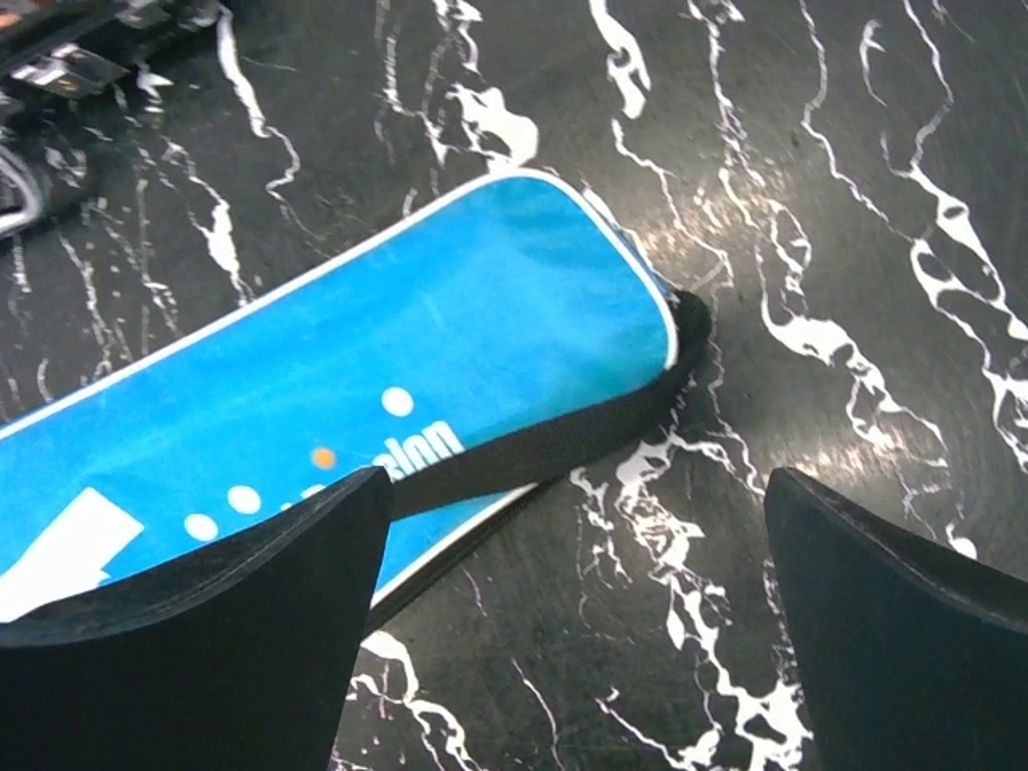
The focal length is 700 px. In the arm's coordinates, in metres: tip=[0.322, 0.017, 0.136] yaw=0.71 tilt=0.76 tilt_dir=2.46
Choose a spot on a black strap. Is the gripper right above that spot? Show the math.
Black strap: pixel (556, 445)
Spot straight below the gripper: (619, 426)
Error right in the image: about -0.021 m
Error up in the image: about -0.007 m
Image right, in the arm's axes = (cos(yaw), sin(yaw)) = (cos(0.71), sin(0.71)) = (0.758, 0.652)
Image up, in the arm's axes = (-sin(yaw), cos(yaw)) = (-0.652, 0.758)
Move = error right * image right + error up * image up = -0.021 * (0.758, 0.652) + (-0.007) * (-0.652, 0.758) = (-0.011, -0.019) m
New position = tip + move = (0.322, 0.017) + (-0.011, -0.019) = (0.311, -0.002) m
Distance to move = sqrt((-0.011)^2 + (-0.019)^2) = 0.022 m
Lined up (within 0.02 m)? 0.022 >= 0.02, so no
